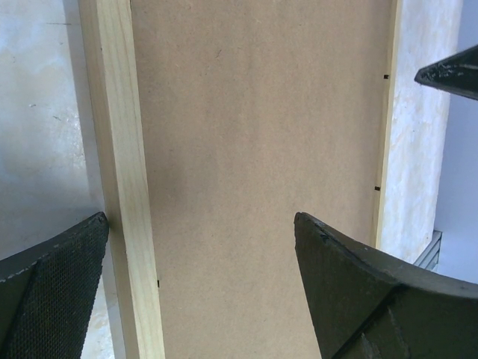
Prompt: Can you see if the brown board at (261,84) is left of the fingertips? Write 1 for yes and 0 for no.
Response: 0

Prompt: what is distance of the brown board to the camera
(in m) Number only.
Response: 0.205

